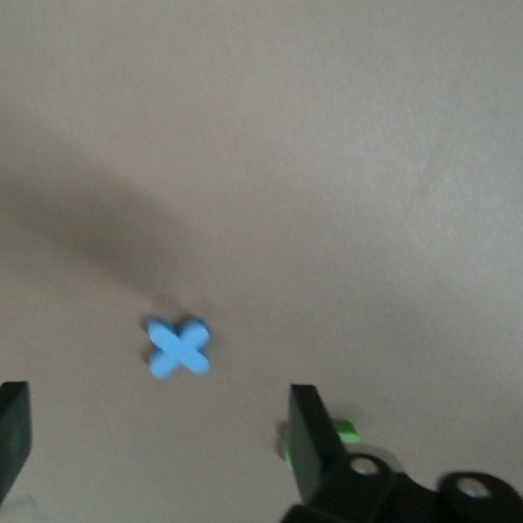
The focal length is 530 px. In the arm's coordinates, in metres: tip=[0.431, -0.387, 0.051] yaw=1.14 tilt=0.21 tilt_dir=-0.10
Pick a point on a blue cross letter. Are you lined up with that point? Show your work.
Blue cross letter: pixel (178, 347)
Spot straight below the gripper: (156, 333)
Error right in the picture ~ 0.009 m
Error up in the picture ~ -0.007 m
Picture right, in the arm's axes = (cos(yaw), sin(yaw)) = (cos(1.14), sin(1.14)) = (0.418, 0.909)
Picture up, in the arm's axes = (-sin(yaw), cos(yaw)) = (-0.909, 0.418)
Move = error right * picture right + error up * picture up = 0.009 * (0.418, 0.909) + (-0.007) * (-0.909, 0.418) = (0.010, 0.005) m
Goal = tip + move = (0.431, -0.387) + (0.010, 0.005) = (0.441, -0.382) m
Distance to move = sqrt(0.010**2 + 0.005**2) = 0.011 m
Lined up (within 0.02 m)? 0.011 < 0.02, so yes
